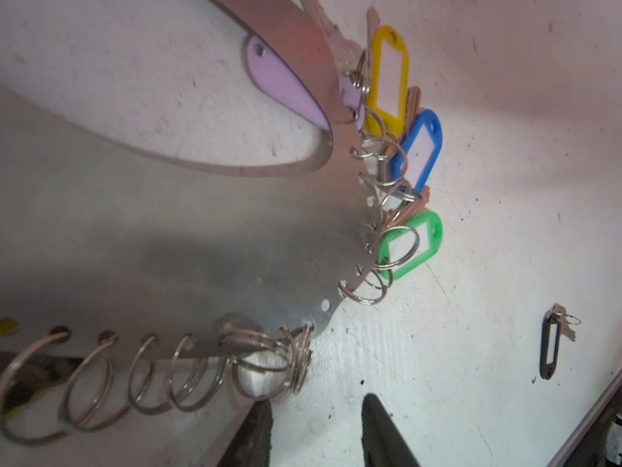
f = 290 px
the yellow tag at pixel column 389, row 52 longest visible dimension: 43 millimeters
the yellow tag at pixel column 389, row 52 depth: 130 millimeters
